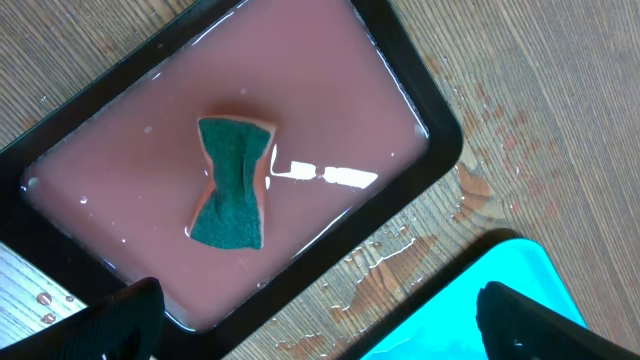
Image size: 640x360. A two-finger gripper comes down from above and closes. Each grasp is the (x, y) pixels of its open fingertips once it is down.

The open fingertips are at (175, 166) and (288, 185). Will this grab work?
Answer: Yes

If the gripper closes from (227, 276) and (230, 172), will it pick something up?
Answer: No

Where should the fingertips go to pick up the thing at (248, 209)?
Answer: [[201, 181], [267, 188]]

